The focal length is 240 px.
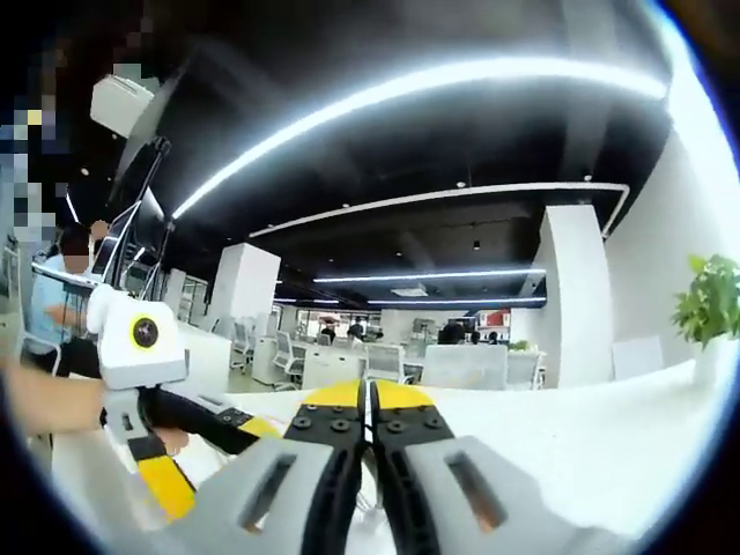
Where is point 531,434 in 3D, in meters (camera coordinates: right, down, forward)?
(0.328, 0.323, 0.331)

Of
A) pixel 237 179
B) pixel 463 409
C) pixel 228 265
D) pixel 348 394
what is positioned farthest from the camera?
pixel 228 265

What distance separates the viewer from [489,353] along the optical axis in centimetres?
114.5

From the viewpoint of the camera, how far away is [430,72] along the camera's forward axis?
4.011 feet

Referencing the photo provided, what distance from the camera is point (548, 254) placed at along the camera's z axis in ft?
8.916

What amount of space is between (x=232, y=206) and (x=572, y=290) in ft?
16.968

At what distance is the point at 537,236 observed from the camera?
3.478 meters

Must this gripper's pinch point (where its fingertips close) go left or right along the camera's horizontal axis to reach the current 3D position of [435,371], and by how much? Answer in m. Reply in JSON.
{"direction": "right", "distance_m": 0.352}

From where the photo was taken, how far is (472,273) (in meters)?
4.862

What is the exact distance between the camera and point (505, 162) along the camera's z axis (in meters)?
2.317

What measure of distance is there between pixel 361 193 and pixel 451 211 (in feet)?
4.288

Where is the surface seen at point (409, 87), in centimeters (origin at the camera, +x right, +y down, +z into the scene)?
(29.9, -137.5, 138.2)

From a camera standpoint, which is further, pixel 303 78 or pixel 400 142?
pixel 400 142

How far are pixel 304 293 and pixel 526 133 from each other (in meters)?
4.838

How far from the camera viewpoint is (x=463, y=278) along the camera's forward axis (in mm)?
5016

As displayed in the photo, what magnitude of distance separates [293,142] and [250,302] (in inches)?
128.43

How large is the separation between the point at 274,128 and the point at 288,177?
86.4 centimetres

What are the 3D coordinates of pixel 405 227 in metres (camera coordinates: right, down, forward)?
(0.571, -0.752, 3.780)

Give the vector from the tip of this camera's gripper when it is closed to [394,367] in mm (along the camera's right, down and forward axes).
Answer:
(265, 937, 2352)

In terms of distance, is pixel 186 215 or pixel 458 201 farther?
pixel 186 215

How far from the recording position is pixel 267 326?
380.3 cm

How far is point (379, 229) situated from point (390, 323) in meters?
2.009

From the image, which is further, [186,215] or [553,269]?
[186,215]

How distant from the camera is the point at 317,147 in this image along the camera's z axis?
8.075 feet

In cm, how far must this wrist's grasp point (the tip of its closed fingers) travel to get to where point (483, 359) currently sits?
124.8

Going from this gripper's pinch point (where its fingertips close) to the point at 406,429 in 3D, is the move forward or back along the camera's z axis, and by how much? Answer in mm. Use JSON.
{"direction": "back", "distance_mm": 61}

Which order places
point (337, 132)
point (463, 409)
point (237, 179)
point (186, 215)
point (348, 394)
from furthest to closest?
point (186, 215) > point (237, 179) > point (337, 132) > point (463, 409) > point (348, 394)
